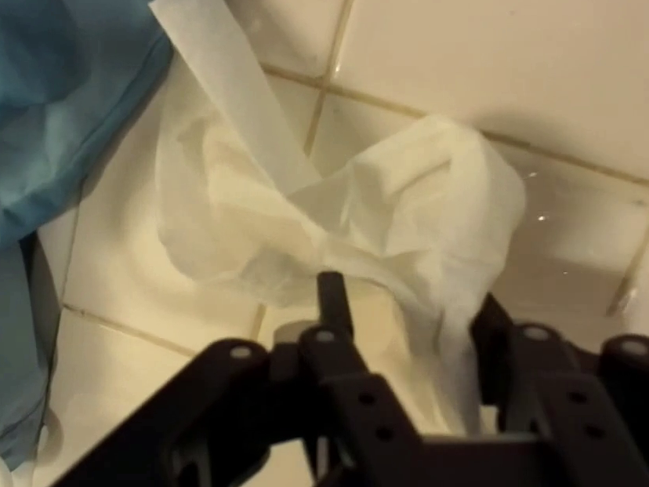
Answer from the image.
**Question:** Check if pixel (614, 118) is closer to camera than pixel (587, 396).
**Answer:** No.

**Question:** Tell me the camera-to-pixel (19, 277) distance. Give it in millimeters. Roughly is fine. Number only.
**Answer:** 207

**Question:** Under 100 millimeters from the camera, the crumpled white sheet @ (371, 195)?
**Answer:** No.

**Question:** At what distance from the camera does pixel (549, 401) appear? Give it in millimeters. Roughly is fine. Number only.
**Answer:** 98

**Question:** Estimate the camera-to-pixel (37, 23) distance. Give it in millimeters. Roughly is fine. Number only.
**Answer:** 154

